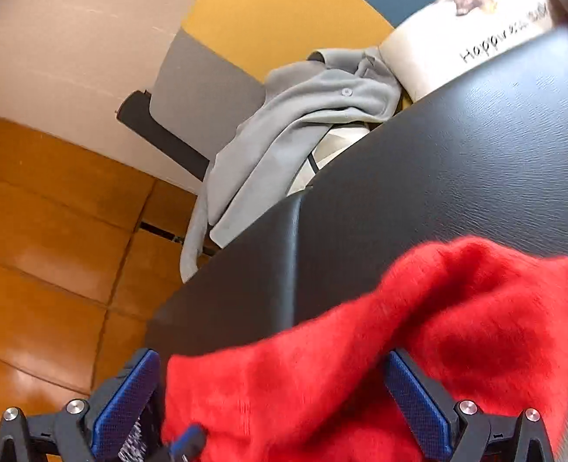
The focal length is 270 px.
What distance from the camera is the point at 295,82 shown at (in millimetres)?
566

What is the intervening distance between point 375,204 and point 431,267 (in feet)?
0.368

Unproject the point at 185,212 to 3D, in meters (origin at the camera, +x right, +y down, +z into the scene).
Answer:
(-0.491, -0.103, 1.294)

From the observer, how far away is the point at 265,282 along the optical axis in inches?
11.33

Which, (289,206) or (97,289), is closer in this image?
(289,206)

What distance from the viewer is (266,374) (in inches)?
6.33

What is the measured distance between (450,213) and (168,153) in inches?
42.06

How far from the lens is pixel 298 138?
52.5cm

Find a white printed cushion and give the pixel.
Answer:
[467,34]

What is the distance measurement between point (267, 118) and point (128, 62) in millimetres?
780

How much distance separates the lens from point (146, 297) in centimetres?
99.5

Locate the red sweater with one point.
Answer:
(467, 313)

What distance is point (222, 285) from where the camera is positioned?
1.233ft

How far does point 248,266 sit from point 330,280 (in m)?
0.147

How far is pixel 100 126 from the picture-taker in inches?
41.41

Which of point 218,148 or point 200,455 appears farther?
point 218,148

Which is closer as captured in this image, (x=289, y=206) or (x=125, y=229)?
(x=289, y=206)

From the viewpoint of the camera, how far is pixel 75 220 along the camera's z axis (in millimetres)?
933

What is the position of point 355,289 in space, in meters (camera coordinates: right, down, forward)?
(0.053, 0.042, 0.187)
